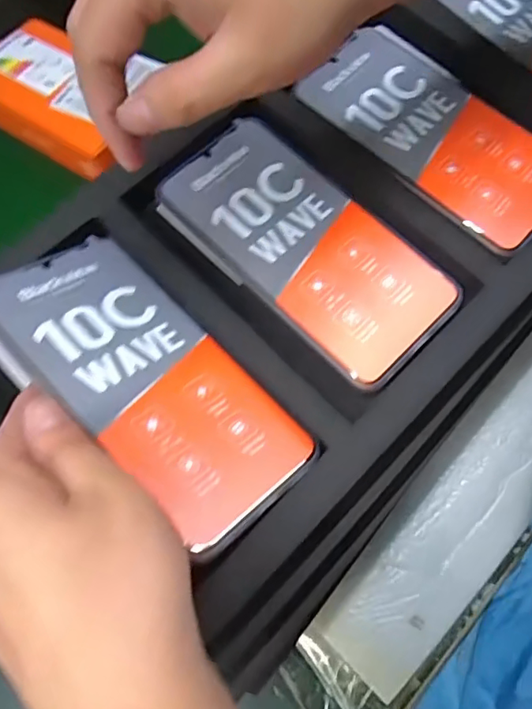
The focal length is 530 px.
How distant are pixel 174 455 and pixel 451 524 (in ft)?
0.74

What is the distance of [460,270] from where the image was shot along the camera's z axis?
271 millimetres

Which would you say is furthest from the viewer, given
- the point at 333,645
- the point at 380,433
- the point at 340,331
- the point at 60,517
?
the point at 333,645

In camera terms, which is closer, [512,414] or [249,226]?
[249,226]

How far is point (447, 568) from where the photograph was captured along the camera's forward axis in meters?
0.36

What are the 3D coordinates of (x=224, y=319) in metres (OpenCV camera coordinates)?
(-0.019, -0.018, 0.280)

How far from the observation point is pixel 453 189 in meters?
0.29

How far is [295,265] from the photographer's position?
0.29 m

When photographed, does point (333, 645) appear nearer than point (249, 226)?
No

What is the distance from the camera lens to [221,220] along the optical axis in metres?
0.30

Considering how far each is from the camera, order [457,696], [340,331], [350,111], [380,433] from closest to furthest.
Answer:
[380,433]
[340,331]
[350,111]
[457,696]

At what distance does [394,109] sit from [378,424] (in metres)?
0.20

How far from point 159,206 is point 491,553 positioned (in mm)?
321

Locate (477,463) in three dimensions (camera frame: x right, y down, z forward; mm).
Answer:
(160, 81, 380)

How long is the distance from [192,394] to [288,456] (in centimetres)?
5.5

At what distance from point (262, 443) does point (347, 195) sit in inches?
5.87

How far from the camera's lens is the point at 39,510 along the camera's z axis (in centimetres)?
17.8

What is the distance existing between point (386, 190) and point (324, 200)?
36mm

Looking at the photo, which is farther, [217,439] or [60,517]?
[217,439]

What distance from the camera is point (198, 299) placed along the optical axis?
286 millimetres

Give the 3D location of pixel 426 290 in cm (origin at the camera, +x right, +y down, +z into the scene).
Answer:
(8.8, -3.4, 27.5)

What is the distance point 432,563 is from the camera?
36.2cm

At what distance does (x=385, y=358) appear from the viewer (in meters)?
0.27
